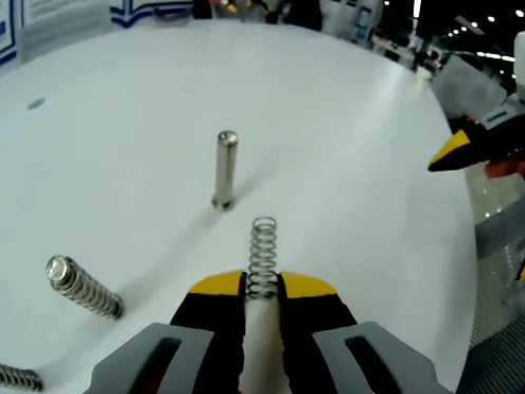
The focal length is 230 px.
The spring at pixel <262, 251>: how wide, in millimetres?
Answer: 17 millimetres
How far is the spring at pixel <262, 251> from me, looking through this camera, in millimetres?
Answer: 136 millimetres
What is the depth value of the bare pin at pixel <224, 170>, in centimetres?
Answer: 13.2 centimetres
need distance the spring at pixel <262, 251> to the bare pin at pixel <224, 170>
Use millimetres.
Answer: 56 millimetres
